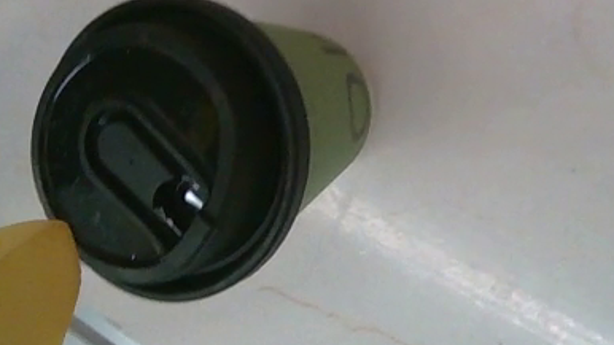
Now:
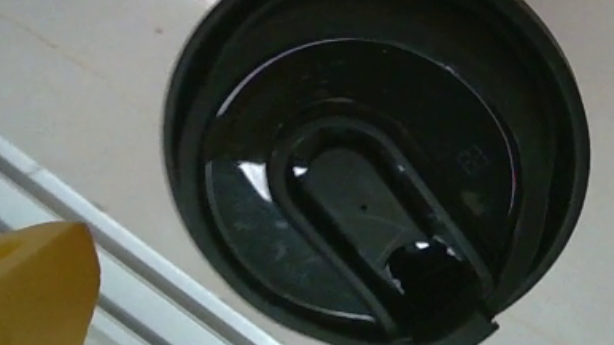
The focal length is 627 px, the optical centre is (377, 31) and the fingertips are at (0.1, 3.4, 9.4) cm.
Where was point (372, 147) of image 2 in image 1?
[130, 117]
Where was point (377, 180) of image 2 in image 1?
[137, 141]
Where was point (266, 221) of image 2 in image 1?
[87, 195]
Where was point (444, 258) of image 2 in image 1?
[187, 189]
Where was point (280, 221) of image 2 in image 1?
[93, 192]
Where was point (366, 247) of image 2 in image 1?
[140, 192]
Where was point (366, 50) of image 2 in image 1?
[119, 53]
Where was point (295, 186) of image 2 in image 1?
[93, 158]
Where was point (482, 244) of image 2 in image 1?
[203, 170]
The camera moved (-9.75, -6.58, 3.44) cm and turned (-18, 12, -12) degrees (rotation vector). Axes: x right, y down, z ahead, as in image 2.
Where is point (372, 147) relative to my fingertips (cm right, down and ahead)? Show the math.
Match in image 1: (130, 117)
Lens distortion: small
With the camera's turn undone = (130, 117) rotated by (18, -12, 12) degrees = (-38, -159)
Disparity in x = -38 - 372 = -410 px
Pixels from centre = -38 - 377 = -415 px
Depth = (focal length * move right - pixels from centre * move ahead) / disparity = (627 * (-9.75) - (-415) * 3.44) / (-410) = (-6113.25 - (-1427.6)) / (-410) = -4685.65 / (-410) = 11.4 cm
Right of the camera = (x - centre x) * depth / focal length = (372 - 377) * 11.4 / 627 = -0.1 cm
Down from the camera = (y - centre y) * depth / focal length = (147 - 31) * 11.4 / 627 = 2.1 cm
From the fingertips = (right, down, depth) - fingertips = (-0.1, 2.1, 11.4) - (0.1, 3.4, 9.4) = (-0.2, -1.3, 2.0) cm
Between the fingers? no
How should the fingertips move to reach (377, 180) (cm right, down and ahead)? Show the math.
Match in image 1: (137, 141)
Lens distortion: small
With the camera's turn undone = (137, 141) rotated by (18, -12, 12) degrees = (-31, -130)
Disparity in x = -31 - 377 = -408 px
Pixels from centre = -31 - 377 = -408 px
Depth = (focal length * move right - pixels from centre * move ahead) / disparity = (627 * (-9.75) - (-408) * 3.44) / (-408) = (-6113.25 - (-1403.52)) / (-408) = -4709.73 / (-408) = 11.5 cm
Right of the camera = (x - centre x) * depth / focal length = (377 - 377) * 11.5 / 627 = 0.0 cm
Down from the camera = (y - centre y) * depth / focal length = (180 - 31) * 11.5 / 627 = 2.7 cm
From the fingertips = (right, down, depth) - fingertips = (0.0, 2.7, 11.5) - (0.1, 3.4, 9.4) = (-0.1, -0.7, 2.1) cm
Between the fingers? no
